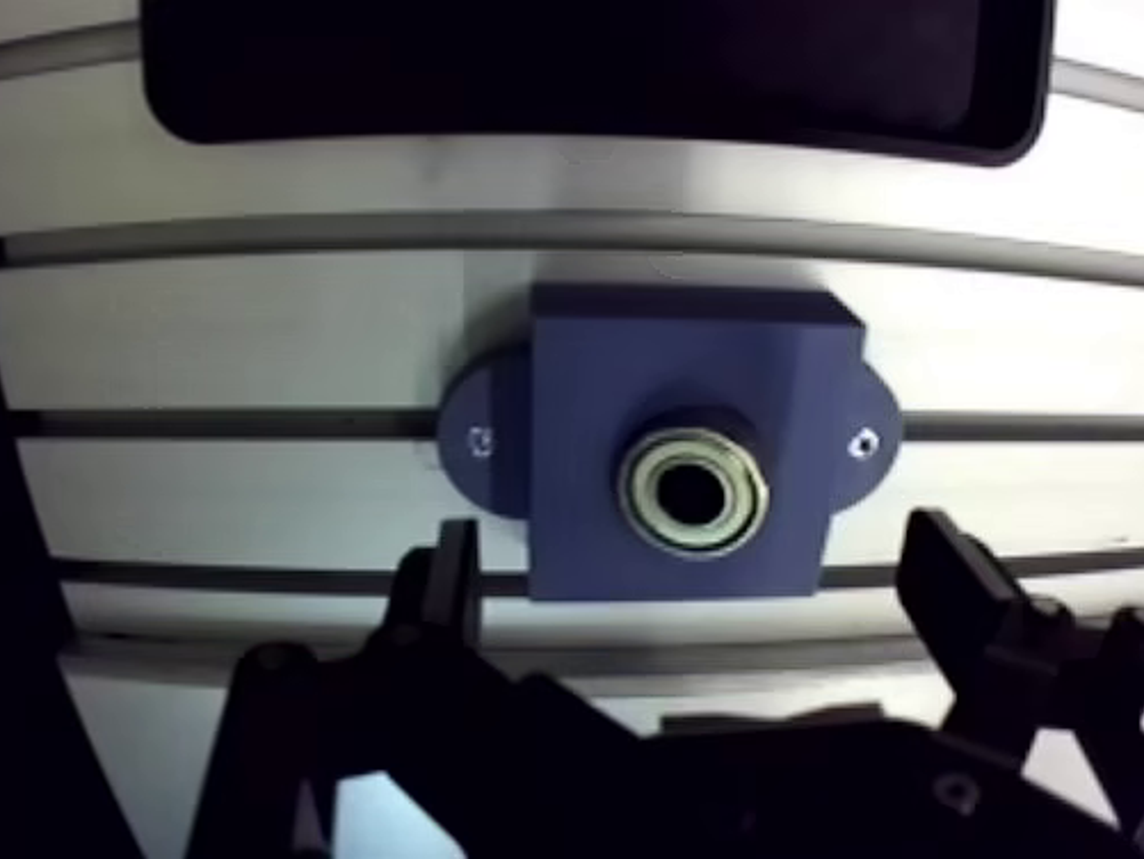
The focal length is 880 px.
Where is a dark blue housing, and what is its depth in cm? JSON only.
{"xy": [583, 458], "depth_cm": 20.0}
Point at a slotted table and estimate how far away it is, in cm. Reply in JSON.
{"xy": [263, 320], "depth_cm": 20.7}
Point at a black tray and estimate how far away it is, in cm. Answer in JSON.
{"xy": [594, 71], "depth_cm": 16.8}
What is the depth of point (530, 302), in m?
0.19
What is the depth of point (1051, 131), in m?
0.19
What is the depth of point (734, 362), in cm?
19.1
